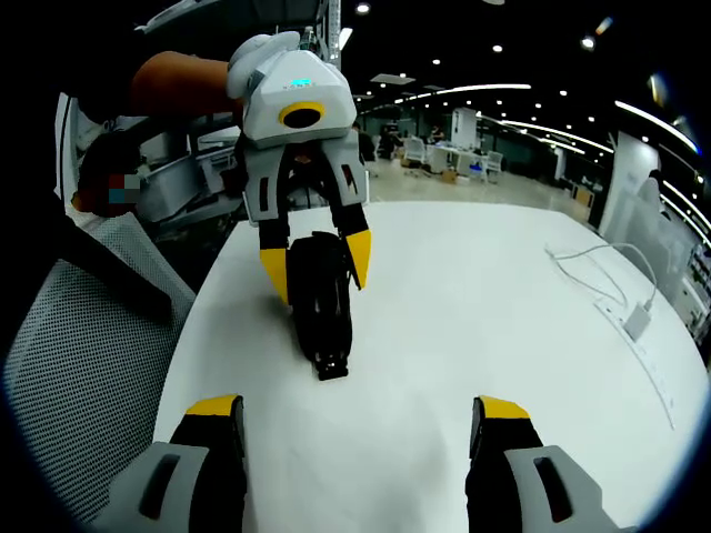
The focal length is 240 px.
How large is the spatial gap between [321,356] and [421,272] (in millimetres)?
174

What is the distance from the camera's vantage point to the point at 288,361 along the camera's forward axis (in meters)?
0.191

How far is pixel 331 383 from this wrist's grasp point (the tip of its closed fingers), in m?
0.056

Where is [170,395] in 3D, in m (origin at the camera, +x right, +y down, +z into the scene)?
(-0.171, 0.102, 0.147)

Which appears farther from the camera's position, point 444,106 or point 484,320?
point 444,106

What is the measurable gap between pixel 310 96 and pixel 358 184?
0.270ft

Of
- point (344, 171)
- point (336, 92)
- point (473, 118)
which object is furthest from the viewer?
point (473, 118)

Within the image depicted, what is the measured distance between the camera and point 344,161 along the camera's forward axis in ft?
0.545

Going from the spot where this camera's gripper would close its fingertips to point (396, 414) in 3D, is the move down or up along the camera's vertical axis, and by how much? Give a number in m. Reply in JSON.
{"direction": "down", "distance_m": 0.033}

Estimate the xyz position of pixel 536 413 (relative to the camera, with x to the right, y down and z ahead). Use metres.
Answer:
(0.148, 0.107, 0.131)

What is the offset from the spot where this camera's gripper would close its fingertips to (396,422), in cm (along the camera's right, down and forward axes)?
(2.4, 3.6, 2.0)

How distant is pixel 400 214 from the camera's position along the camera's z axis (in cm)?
46.3

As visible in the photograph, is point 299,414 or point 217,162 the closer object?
point 299,414

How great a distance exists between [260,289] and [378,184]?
10.935 ft

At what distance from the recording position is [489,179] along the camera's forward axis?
3741 mm

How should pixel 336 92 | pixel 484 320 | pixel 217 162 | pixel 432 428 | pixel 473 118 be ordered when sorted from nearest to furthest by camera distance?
pixel 336 92
pixel 432 428
pixel 484 320
pixel 217 162
pixel 473 118

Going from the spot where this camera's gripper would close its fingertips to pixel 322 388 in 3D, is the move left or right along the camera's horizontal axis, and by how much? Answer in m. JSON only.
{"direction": "left", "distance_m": 0.031}

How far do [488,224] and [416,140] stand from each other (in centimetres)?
448.3

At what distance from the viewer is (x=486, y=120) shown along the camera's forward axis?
3.820 m

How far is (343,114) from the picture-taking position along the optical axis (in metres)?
0.123

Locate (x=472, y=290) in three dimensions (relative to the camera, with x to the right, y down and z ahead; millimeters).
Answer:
(141, 8, 263)

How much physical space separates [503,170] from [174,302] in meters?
5.995

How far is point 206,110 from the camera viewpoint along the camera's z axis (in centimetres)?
14.6

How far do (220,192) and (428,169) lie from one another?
3.912 m

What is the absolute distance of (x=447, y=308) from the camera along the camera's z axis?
23.9 centimetres

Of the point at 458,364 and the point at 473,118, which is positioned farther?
the point at 473,118

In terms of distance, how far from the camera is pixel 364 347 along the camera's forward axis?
20.2cm
